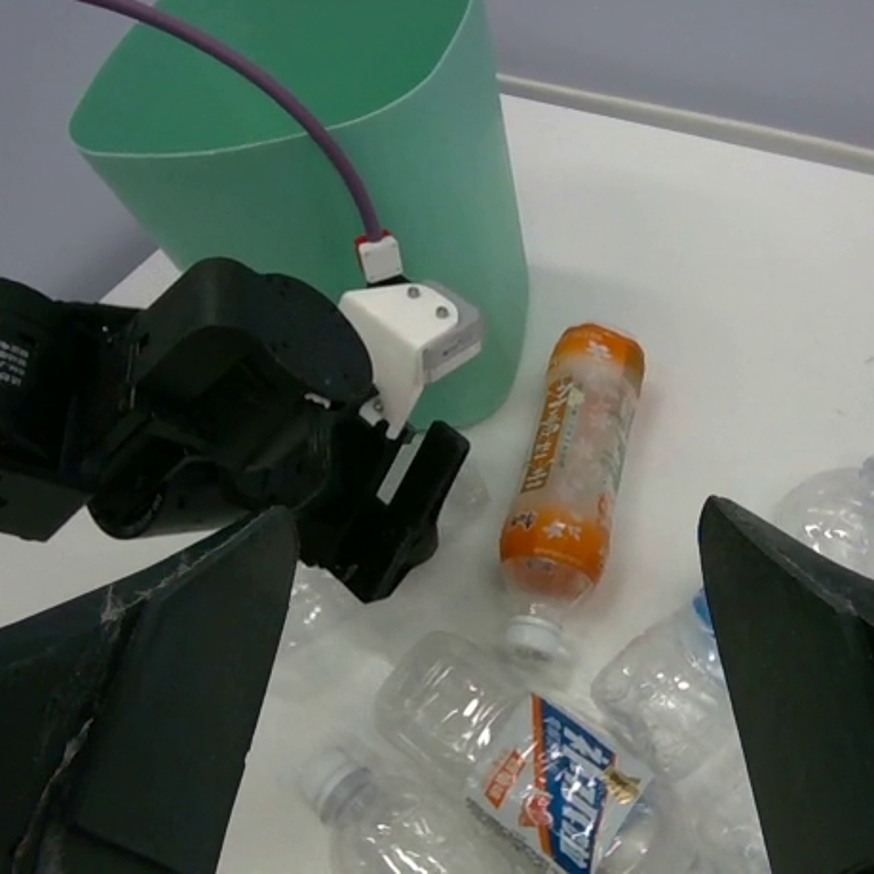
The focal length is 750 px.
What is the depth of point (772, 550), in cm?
11.3
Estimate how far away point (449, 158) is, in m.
0.378
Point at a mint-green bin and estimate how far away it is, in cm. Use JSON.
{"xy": [380, 46], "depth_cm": 49.8}
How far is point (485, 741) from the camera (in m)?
0.361
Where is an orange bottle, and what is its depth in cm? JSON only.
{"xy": [559, 521], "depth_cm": 42.1}
